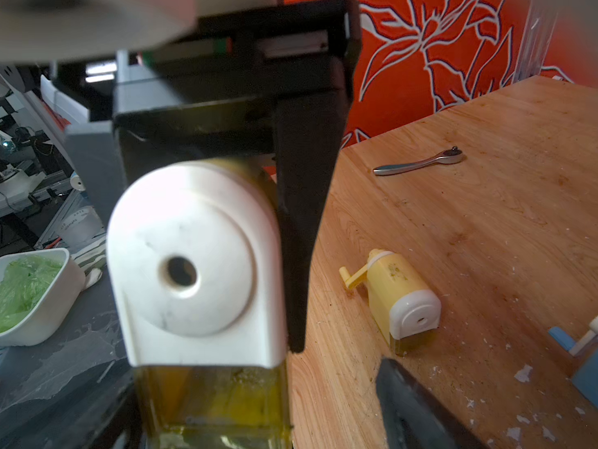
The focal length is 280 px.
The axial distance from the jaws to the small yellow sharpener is 5.3 inches.
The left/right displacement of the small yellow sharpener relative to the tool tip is 5.1 inches to the right.
